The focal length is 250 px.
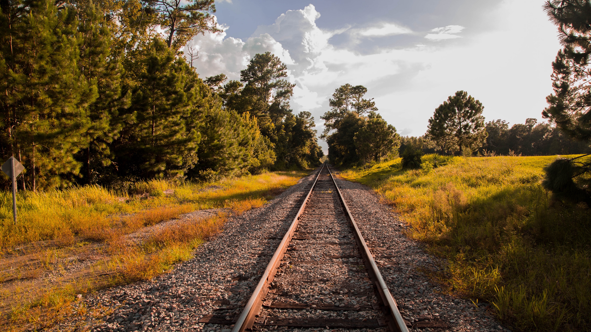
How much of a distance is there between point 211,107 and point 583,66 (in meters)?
19.5

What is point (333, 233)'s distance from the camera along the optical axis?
6016mm

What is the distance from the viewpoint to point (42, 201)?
8289 millimetres

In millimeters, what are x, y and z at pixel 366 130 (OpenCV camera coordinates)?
(9175, -4523, 32031)

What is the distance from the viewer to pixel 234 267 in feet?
14.0

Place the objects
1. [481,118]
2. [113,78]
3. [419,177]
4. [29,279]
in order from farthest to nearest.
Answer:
[481,118], [419,177], [113,78], [29,279]

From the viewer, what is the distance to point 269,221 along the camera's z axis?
7297mm

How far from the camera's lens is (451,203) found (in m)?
7.57

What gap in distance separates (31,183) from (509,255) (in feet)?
45.5

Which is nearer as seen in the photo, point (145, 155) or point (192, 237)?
point (192, 237)

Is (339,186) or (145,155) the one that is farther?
(339,186)

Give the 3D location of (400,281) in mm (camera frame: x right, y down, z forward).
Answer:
(1542, 1703, 3662)

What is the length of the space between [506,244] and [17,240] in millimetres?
10521

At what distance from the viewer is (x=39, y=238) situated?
6.12 meters

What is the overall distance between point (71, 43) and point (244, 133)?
13.3m

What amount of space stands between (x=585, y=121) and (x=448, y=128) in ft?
97.7

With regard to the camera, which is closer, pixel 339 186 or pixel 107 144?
pixel 107 144

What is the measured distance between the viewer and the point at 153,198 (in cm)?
1130

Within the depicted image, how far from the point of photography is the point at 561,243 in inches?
182

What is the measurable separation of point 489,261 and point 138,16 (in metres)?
26.4

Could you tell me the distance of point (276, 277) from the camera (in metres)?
3.79

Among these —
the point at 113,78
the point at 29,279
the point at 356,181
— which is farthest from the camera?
the point at 356,181

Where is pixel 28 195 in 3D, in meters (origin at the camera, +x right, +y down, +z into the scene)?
(-9.10, 1.00, 8.48)
